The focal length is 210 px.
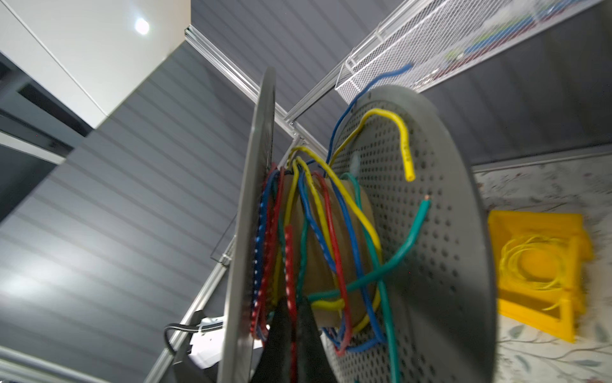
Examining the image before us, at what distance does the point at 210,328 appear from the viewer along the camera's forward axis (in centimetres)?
38.5

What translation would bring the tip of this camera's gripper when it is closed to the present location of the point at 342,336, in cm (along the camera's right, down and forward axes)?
(2.7, 2.6, 2.2)

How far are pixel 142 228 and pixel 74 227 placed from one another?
0.166 m

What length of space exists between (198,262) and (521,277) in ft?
2.798

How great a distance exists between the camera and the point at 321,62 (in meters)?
0.635

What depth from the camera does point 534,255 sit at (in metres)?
0.411

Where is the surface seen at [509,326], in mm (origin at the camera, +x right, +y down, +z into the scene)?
(394, 240, 394)

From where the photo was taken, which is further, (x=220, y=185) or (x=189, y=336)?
(x=220, y=185)

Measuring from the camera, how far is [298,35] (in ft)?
1.975

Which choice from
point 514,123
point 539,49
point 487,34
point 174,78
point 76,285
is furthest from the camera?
point 174,78

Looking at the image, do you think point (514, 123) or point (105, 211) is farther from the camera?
point (105, 211)

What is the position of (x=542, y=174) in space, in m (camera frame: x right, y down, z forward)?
(0.561, -0.027, 0.485)

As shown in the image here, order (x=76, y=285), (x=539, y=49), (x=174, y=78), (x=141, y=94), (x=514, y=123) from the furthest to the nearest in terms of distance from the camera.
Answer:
(x=174, y=78) > (x=141, y=94) > (x=76, y=285) > (x=514, y=123) > (x=539, y=49)

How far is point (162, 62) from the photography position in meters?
0.761

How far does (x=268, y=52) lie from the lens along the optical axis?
70.9cm

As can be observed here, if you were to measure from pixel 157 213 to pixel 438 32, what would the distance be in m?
0.862

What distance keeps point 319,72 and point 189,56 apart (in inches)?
19.95

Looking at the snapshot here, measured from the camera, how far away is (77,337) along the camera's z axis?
612 mm

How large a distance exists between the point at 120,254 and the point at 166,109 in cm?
46.9

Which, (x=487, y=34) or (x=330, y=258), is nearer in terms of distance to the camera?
(x=330, y=258)

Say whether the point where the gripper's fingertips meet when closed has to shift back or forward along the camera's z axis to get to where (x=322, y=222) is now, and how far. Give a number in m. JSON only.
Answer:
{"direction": "forward", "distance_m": 0.024}

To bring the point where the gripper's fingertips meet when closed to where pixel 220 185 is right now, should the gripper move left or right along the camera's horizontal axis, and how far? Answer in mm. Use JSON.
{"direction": "left", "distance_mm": 281}

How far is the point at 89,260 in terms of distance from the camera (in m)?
0.635

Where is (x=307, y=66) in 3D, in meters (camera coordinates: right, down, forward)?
(0.038, -0.353, 0.672)

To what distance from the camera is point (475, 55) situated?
335 millimetres

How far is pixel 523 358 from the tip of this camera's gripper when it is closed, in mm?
520

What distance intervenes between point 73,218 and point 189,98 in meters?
0.495
